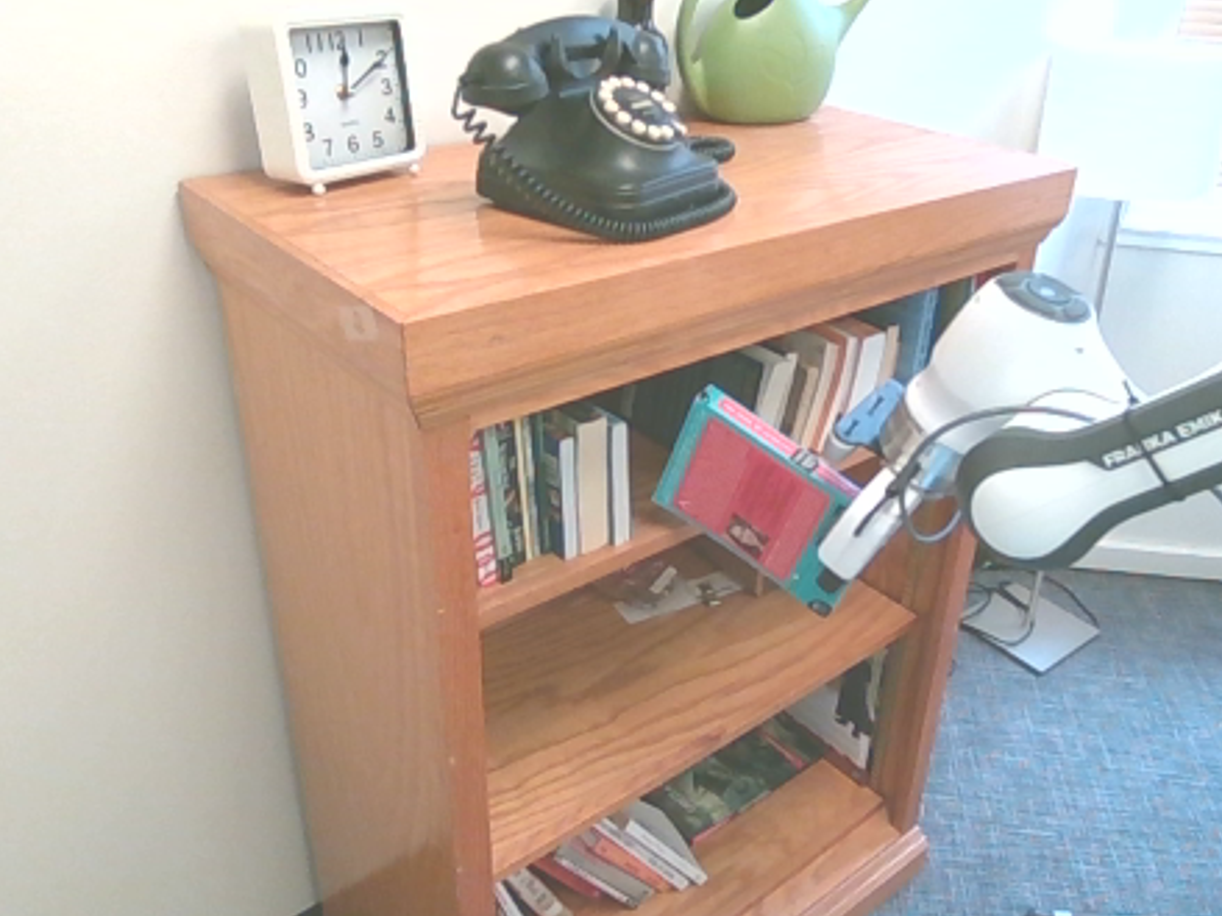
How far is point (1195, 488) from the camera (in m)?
0.664
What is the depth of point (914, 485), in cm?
87.3
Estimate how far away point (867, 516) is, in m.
0.835
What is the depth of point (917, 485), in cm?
87.4
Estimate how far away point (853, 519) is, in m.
0.854
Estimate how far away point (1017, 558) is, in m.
0.737
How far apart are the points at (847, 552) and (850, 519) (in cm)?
2.9
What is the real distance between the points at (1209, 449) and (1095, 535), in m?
0.090
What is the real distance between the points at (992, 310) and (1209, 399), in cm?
17.4
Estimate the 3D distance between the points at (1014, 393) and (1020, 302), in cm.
6.7
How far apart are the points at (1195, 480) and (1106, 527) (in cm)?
6.2
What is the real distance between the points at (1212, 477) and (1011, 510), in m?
0.119
